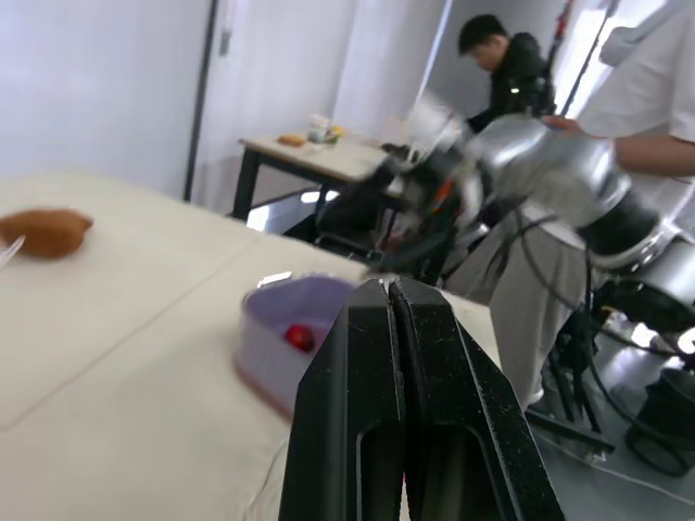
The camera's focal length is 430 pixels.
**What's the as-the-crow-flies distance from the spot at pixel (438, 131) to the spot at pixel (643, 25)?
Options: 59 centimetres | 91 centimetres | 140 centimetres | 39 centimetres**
91 centimetres

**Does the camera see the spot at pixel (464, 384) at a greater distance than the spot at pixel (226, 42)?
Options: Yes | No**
No

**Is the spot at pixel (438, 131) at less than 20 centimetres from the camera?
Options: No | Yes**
No

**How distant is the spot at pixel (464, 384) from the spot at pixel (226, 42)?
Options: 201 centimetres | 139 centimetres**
139 centimetres

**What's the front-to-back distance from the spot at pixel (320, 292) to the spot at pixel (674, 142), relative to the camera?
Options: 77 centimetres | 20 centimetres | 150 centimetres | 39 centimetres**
39 centimetres

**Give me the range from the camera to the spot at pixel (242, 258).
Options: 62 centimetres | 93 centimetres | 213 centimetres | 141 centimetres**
62 centimetres

